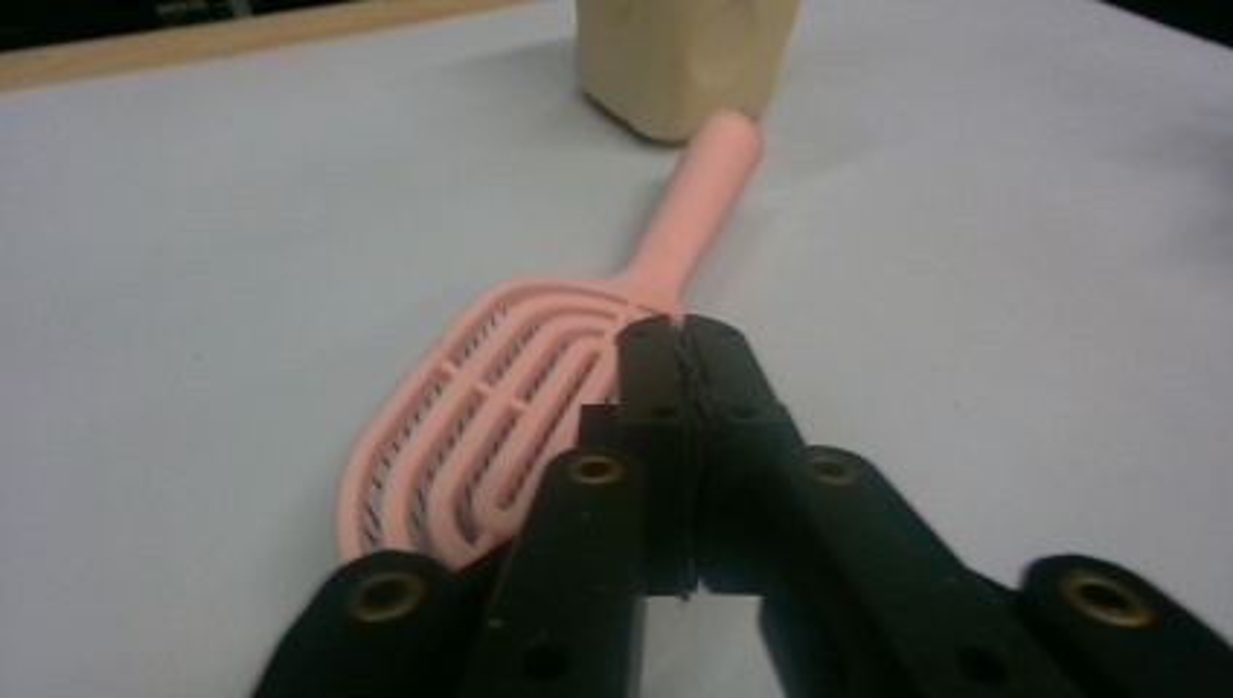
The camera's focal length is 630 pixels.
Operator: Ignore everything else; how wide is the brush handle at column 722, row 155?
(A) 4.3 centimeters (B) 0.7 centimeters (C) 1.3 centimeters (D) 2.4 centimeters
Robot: D
